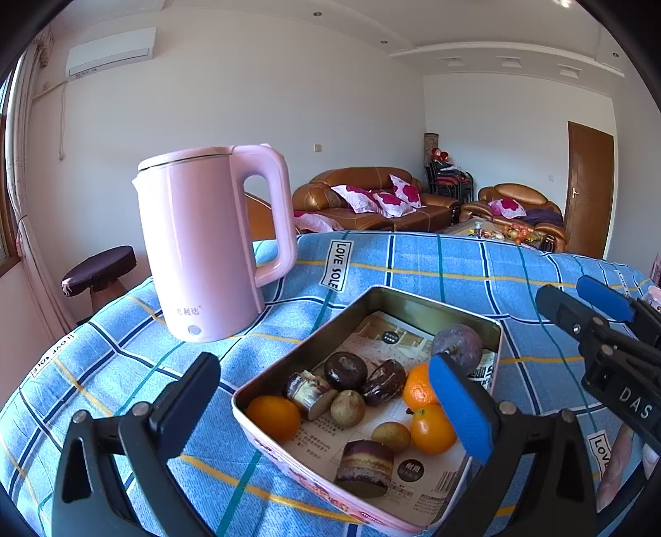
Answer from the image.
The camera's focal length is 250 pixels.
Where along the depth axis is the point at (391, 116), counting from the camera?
2.992 m.

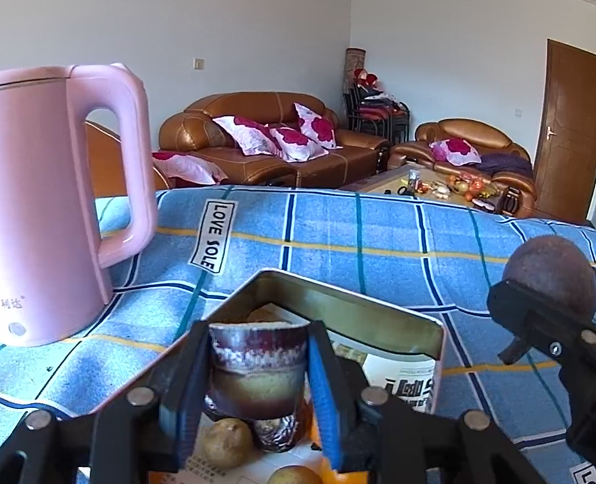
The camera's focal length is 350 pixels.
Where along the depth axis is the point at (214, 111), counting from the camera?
2.337 m.

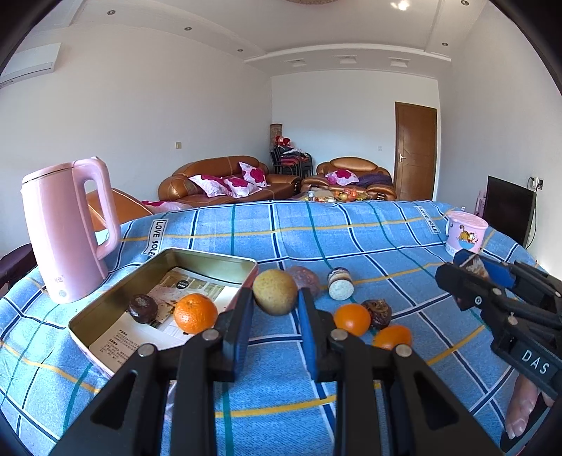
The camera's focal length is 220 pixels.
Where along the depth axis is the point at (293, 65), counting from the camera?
3.186 m.

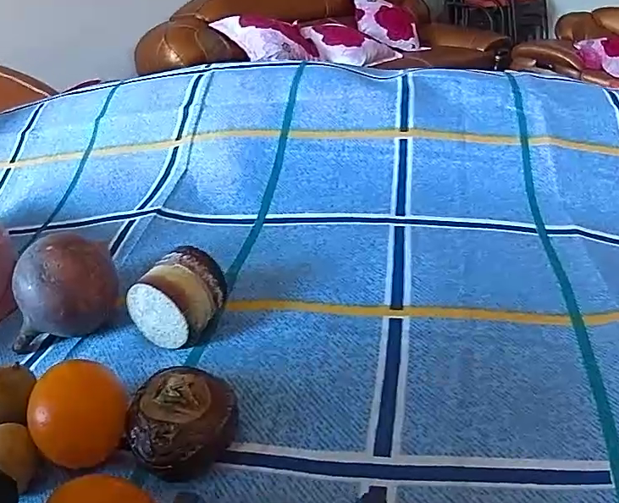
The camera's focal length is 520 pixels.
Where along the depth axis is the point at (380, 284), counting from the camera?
0.231 m.

